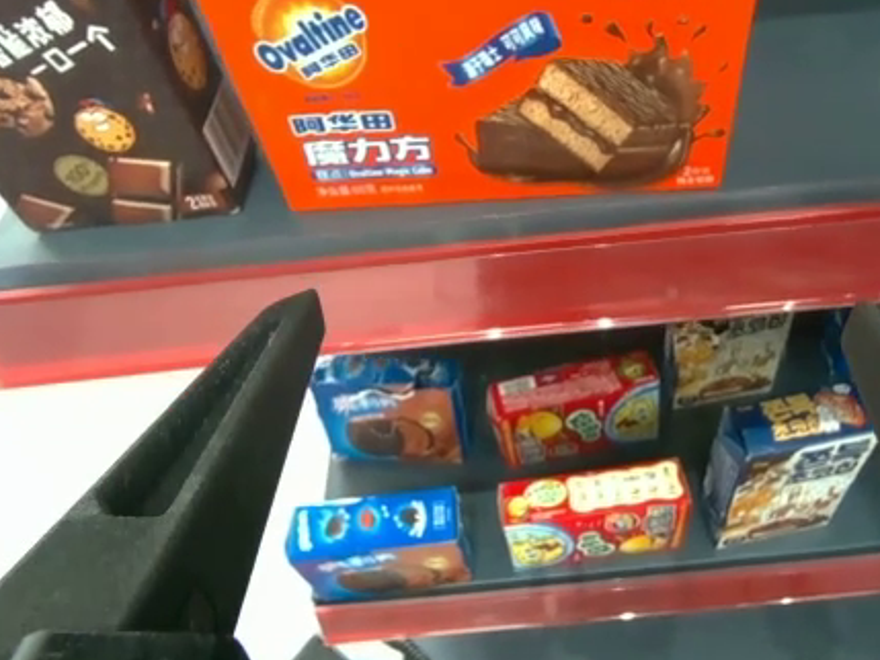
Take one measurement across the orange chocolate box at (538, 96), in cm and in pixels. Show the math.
Real span ≈ 16.4 cm
Opposite edges: (241, 96), (737, 96)
Span in pixels = 737 − 241 = 496 px
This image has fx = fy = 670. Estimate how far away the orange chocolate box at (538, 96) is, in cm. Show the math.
Depth = focal length × real span ÷ span in pixels = 670 × 16.4 ÷ 496 = 22.2 cm
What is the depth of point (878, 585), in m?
0.540
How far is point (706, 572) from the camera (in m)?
0.534
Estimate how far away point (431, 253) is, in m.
0.244
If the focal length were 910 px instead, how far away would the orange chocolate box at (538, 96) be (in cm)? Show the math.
Depth = focal length × real span ÷ span in pixels = 910 × 16.4 ÷ 496 = 30.1 cm
